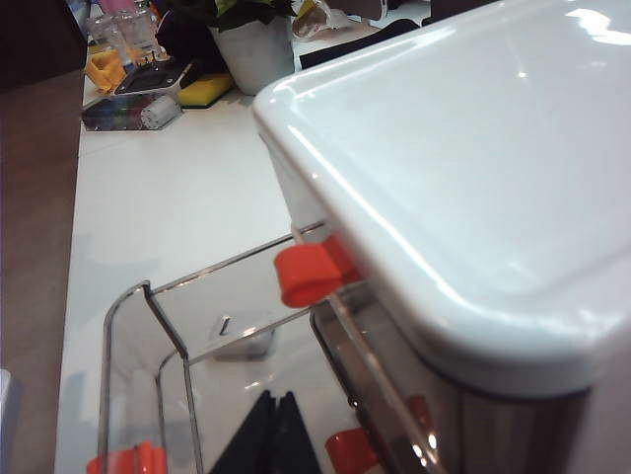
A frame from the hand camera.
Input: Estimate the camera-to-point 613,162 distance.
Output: approximately 8.5 centimetres
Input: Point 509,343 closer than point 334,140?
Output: yes
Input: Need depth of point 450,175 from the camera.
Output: approximately 9.4 centimetres
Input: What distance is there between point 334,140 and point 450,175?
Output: approximately 3.4 centimetres
